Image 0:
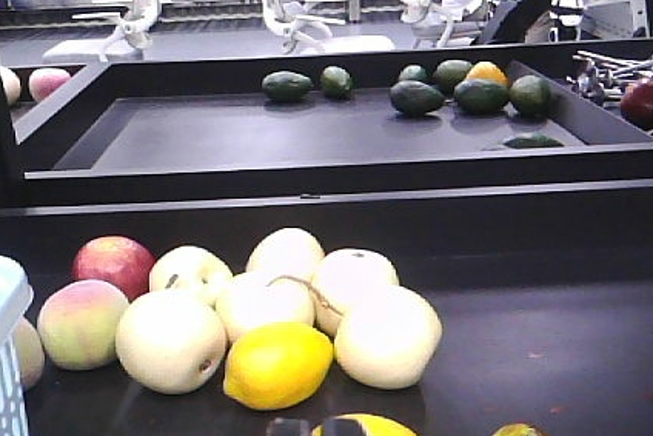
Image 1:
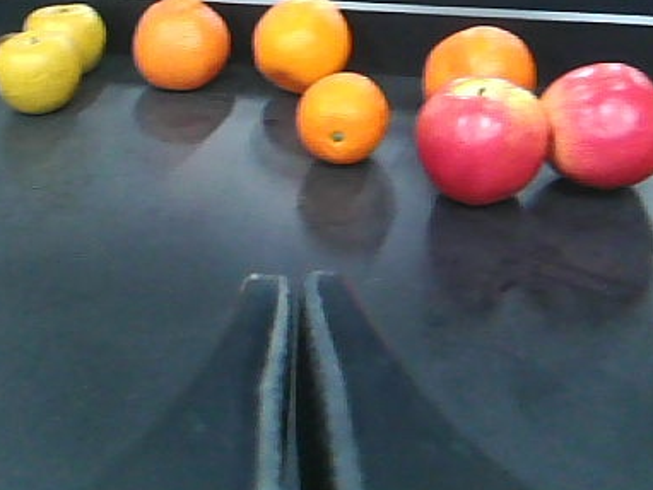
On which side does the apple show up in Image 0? Left.
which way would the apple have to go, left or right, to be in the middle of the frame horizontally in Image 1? Left.
